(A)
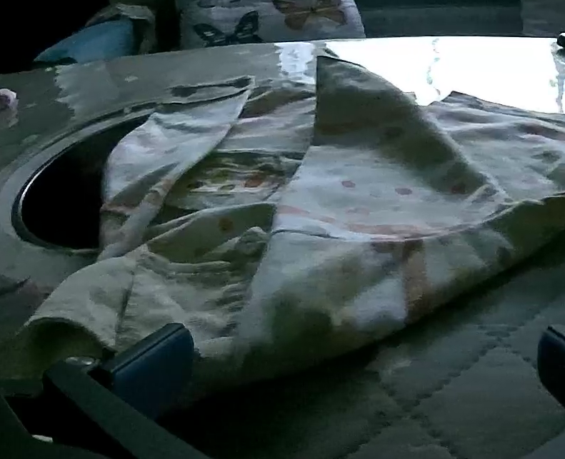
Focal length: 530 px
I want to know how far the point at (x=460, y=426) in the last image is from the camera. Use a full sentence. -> The distance between the lens and the point at (x=460, y=426) in the last image is 18.9 centimeters.
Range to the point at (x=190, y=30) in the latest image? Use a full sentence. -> The point at (x=190, y=30) in the latest image appears at a camera distance of 169.6 centimeters.
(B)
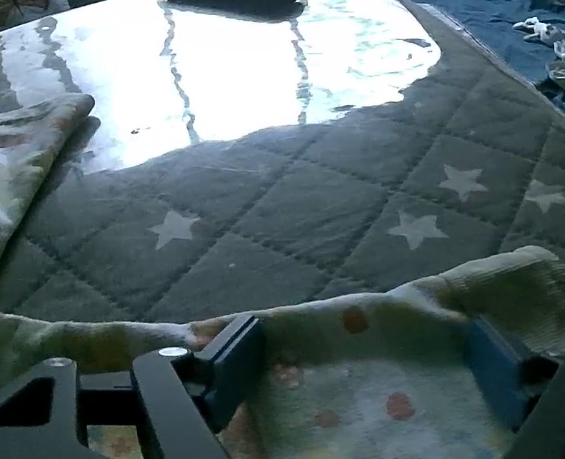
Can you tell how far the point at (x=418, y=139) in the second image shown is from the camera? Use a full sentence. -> The point at (x=418, y=139) in the second image shown sits 25.8 centimeters from the camera.
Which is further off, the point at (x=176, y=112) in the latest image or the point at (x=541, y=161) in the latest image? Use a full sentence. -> Out of the point at (x=176, y=112) in the latest image and the point at (x=541, y=161) in the latest image, the one further from the camera is the point at (x=176, y=112) in the latest image.
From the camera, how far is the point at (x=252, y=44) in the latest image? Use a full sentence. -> From the lens, the point at (x=252, y=44) in the latest image is about 38.0 centimeters away.
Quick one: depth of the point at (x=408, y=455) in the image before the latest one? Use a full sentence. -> From the look of it, the point at (x=408, y=455) in the image before the latest one is 18.4 centimeters from the camera.
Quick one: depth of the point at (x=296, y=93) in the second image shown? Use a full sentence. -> The camera sees the point at (x=296, y=93) in the second image shown at a depth of 31.0 centimeters.
